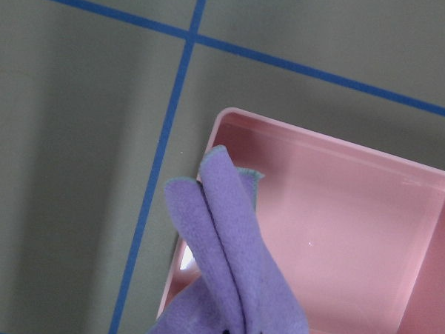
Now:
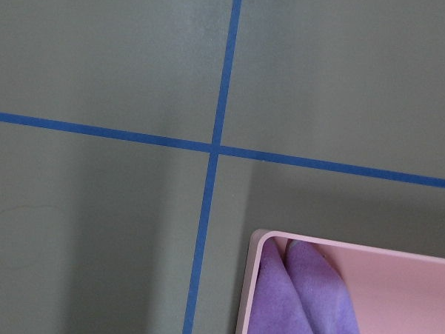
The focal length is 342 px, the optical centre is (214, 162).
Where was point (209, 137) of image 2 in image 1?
[187, 23]
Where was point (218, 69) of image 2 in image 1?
out of view
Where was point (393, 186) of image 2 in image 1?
[357, 98]
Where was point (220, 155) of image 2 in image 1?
[195, 44]
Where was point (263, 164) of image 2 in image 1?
[238, 58]
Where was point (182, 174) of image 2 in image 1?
[156, 58]
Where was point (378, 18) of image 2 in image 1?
out of view
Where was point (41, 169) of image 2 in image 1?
[14, 34]
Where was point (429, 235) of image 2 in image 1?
[381, 147]
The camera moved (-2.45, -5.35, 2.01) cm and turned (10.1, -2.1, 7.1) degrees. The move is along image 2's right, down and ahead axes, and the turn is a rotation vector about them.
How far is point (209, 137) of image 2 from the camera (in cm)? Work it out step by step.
In image 1: (187, 23)
Lens distortion: small
Without the rotation = (187, 23) rotated by (-10.1, 2.1, -7.1) degrees = (188, 93)
Shift in y = 93 - 137 = -44 px
Pixels from centre = 93 - 162 = -69 px
Depth = (focal length * move down - pixels from centre * move ahead) / shift = (342 * (-5.35) - (-69) * 2.01) / (-44) = (-1829.7 - (-138.69)) / (-44) = -1691.01 / (-44) = 38.4 cm
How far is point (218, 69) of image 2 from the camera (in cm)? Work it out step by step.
In image 1: out of view, so can't triangulate
Estimated depth: about 39.5 cm
